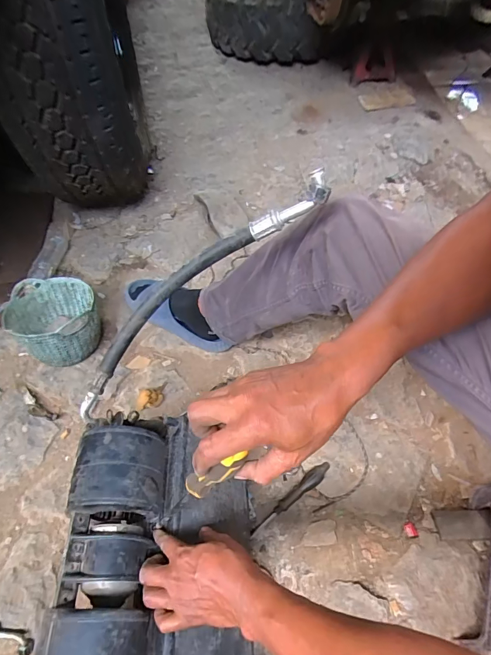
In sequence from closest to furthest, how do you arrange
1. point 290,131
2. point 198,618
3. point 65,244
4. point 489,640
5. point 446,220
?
point 198,618 → point 489,640 → point 65,244 → point 446,220 → point 290,131

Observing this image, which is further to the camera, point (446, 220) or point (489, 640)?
point (446, 220)

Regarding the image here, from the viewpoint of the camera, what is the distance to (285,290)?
2.004ft

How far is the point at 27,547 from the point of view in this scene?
23.77 inches

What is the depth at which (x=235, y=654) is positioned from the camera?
445mm

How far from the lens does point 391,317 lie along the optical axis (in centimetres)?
34.5

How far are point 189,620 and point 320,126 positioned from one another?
5.075ft

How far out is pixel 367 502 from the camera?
67.5 cm

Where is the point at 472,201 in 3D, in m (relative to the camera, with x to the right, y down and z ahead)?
(0.688, -0.375, 1.233)

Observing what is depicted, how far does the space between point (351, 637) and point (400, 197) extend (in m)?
1.245

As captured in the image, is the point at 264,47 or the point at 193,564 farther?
the point at 264,47

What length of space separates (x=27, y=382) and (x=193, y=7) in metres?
2.066

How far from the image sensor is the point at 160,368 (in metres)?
0.849

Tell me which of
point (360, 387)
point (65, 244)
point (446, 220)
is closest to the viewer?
point (360, 387)

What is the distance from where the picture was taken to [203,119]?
1.494m

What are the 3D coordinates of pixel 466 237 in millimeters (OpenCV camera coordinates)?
(196, -78, 358)

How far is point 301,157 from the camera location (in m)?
1.310

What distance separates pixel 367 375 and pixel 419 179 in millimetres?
1190

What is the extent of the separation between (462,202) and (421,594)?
1094mm

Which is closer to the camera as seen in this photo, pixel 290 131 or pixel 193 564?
pixel 193 564

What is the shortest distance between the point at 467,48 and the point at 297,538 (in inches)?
77.97

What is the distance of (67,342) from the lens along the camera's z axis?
765mm

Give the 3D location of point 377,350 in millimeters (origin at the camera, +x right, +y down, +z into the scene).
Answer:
(111, 21, 328)
